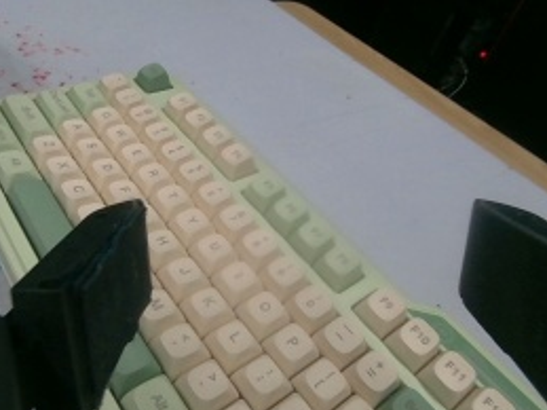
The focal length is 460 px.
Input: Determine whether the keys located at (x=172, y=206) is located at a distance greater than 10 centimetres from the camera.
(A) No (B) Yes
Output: B
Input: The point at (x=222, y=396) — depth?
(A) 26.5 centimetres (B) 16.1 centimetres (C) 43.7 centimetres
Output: B
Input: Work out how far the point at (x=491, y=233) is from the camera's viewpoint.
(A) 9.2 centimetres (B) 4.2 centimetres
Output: A
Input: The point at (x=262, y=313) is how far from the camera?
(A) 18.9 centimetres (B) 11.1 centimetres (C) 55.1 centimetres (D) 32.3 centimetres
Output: A
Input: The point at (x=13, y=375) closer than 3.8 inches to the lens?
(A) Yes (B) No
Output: A
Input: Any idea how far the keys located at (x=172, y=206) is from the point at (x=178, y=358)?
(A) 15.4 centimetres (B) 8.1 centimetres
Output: B
